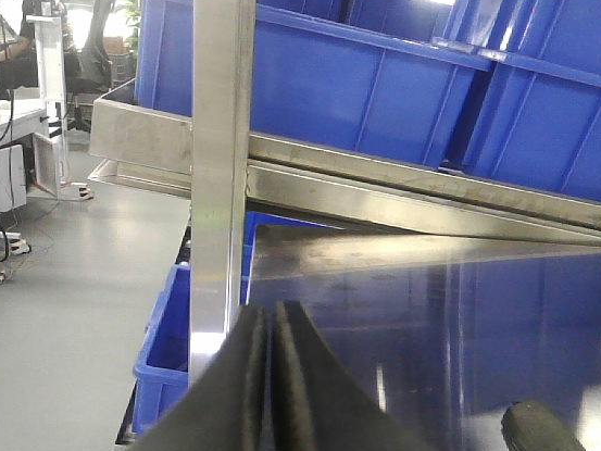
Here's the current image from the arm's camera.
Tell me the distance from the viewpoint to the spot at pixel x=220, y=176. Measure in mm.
616 millimeters
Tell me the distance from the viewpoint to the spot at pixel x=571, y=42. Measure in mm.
679 millimeters
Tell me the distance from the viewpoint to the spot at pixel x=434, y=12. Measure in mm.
1077 millimeters
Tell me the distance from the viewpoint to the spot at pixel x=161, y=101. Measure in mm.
705 millimeters
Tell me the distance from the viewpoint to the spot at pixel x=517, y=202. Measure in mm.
711 millimeters
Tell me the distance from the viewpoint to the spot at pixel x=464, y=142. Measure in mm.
769 millimeters
